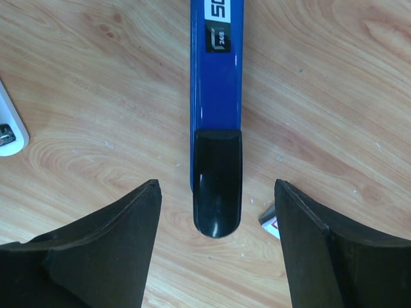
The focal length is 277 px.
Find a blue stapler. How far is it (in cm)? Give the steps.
Position in the image: (216, 77)
Edges: (190, 119), (241, 119)
Size in the image = 241 - 190 = 51 px
Physical size ≈ 2.7 cm
Depth = focal length · physical size / size in the image = 277 · 2.7 / 51 = 14.7 cm
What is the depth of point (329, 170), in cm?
21.2
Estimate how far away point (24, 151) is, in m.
0.200
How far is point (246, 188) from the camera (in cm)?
21.6
